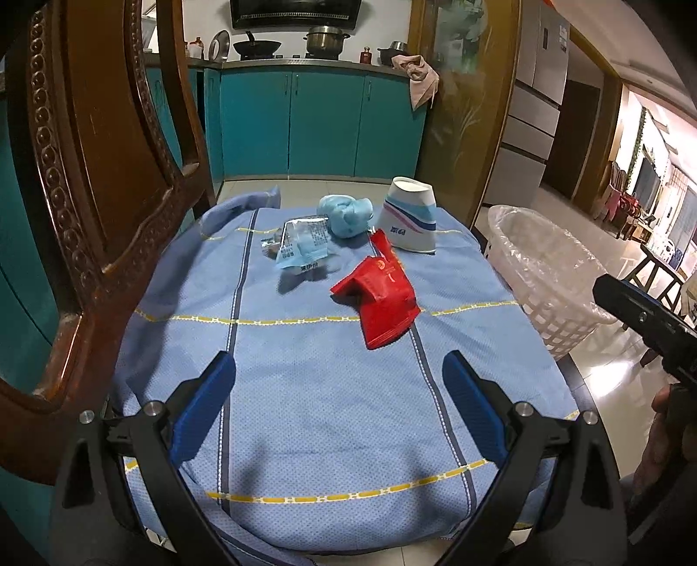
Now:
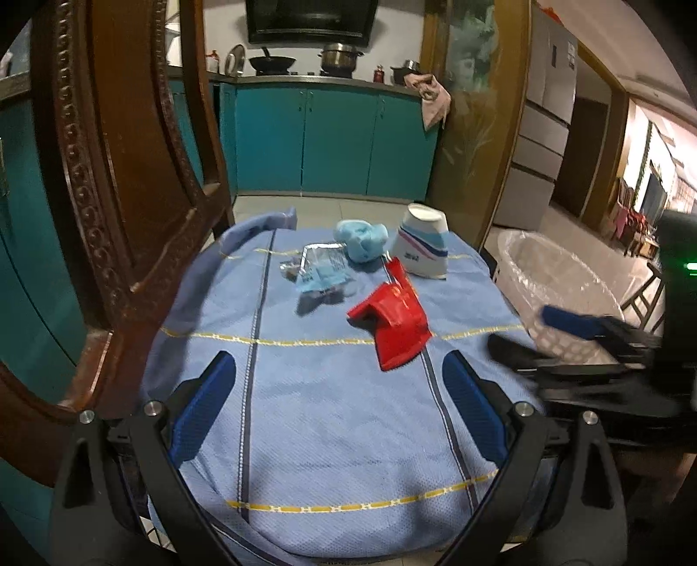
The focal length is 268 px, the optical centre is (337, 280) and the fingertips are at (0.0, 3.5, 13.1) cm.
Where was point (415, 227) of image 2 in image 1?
[401, 200]
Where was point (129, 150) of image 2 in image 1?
[102, 132]
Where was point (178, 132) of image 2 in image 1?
[154, 113]
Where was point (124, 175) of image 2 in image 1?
[96, 157]
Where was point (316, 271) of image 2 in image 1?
[296, 247]
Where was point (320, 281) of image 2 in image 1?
[302, 257]
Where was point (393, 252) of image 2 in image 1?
[378, 226]
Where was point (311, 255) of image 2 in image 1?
[291, 230]
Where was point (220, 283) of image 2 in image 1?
[200, 265]
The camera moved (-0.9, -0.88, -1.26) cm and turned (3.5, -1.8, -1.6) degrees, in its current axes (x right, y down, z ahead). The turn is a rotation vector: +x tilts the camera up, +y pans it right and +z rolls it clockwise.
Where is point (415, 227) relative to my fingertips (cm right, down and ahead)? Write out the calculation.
In image 1: (401, 200)
Lens distortion: small
Corrected for the turn = (401, 200) rotated by (-3.5, 1.8, 1.6) degrees = (411, 219)
Parallax in y = 219 - 227 = -8 px, too small to triangulate
Depth: about 31.8 cm
Right of the camera: about 9.7 cm
Down from the camera: about -6.5 cm
From the fingertips = (right, down, depth) - fingertips = (9.7, -6.5, 31.8) - (0.0, 3.5, 13.1) = (9.7, -10.0, 18.7) cm
Between the fingers? no
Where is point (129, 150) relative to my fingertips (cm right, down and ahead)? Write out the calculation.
In image 1: (102, 132)
Lens distortion: too large to triangulate
Depth: about 14.0 cm
Right of the camera: about -15.9 cm
Down from the camera: about -9.9 cm
From the fingertips = (right, down, depth) - fingertips = (-15.9, -9.9, 14.0) - (0.0, 3.5, 13.1) = (-15.9, -13.4, 0.9) cm
Between the fingers? no
